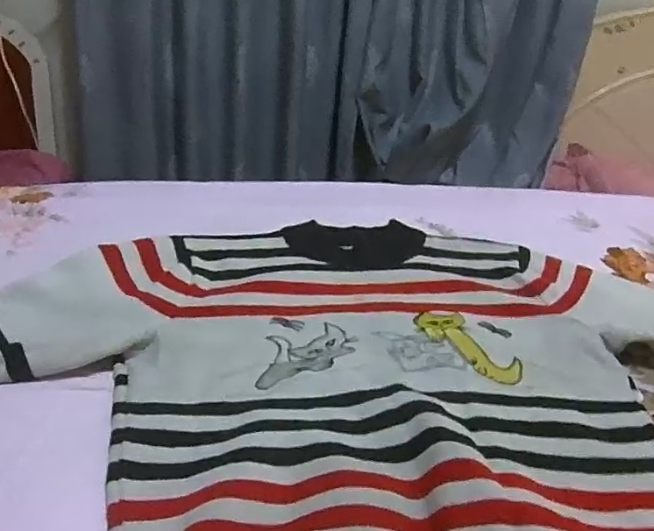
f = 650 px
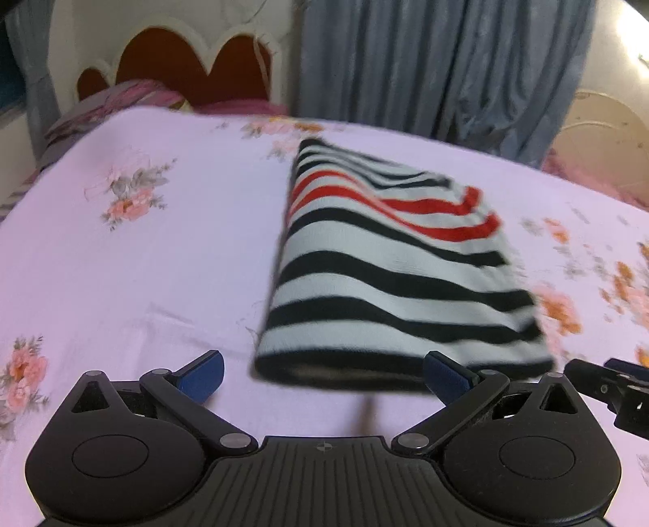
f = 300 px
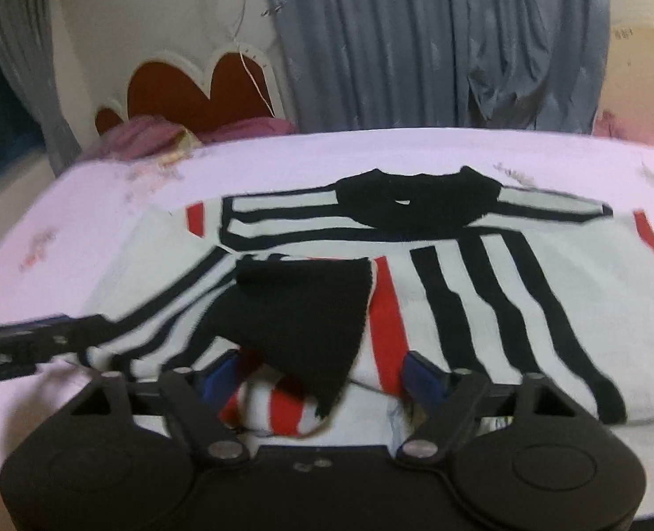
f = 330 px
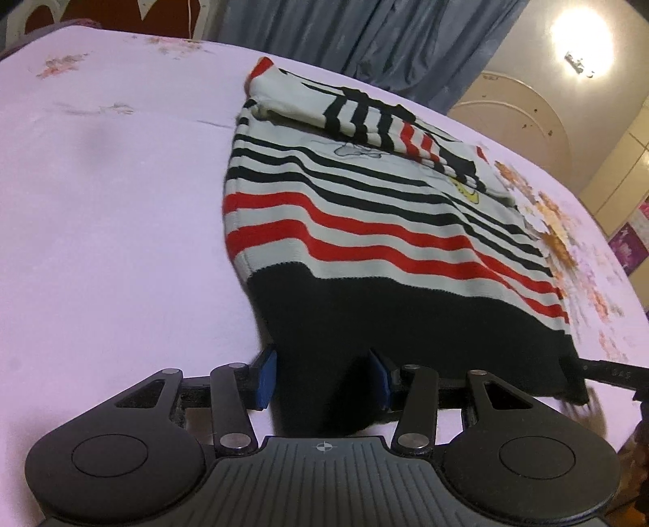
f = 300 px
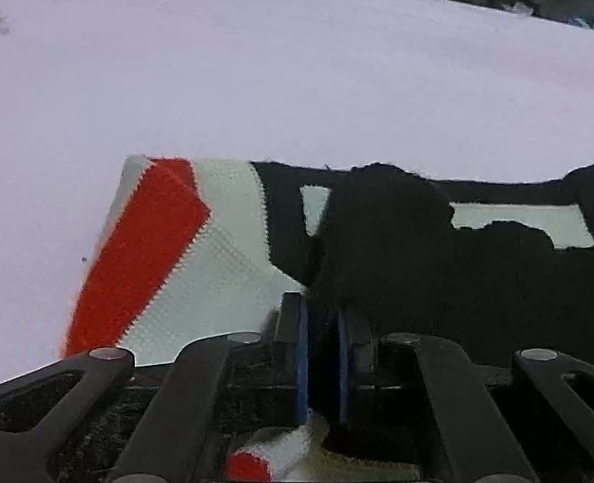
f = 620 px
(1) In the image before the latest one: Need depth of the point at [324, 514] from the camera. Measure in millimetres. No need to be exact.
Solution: 42
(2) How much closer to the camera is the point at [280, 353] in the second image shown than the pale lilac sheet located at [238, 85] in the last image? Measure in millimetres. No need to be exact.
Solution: 79
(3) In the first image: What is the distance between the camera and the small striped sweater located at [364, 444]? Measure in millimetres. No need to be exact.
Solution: 456
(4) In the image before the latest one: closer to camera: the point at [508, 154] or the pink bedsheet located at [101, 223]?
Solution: pink bedsheet located at [101, 223]
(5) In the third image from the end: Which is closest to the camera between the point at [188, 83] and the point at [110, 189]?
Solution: point at [110, 189]
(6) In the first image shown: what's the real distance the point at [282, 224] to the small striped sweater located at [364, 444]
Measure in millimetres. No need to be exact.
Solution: 383
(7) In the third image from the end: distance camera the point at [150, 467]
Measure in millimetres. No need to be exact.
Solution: 45
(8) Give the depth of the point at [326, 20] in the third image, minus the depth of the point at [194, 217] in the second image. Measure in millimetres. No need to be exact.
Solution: 850
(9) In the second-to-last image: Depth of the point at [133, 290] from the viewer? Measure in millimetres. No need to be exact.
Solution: 131
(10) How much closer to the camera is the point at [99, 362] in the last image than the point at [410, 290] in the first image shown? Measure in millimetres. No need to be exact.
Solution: 571
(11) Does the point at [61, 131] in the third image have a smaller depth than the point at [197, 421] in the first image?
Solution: nope
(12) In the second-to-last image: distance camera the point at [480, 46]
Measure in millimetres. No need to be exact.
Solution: 1186
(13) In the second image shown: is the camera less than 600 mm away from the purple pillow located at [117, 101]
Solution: nope
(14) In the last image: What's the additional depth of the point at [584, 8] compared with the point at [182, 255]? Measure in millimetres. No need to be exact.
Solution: 1072
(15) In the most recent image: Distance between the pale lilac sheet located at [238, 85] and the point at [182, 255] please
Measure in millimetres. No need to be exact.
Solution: 120
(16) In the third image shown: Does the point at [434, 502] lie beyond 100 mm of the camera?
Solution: nope
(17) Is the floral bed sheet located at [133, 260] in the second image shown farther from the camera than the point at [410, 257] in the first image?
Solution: nope
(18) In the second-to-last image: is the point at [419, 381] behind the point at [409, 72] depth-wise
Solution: nope
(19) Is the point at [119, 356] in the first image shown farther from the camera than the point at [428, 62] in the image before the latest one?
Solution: nope
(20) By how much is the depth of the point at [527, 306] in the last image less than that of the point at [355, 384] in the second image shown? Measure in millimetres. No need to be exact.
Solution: 31
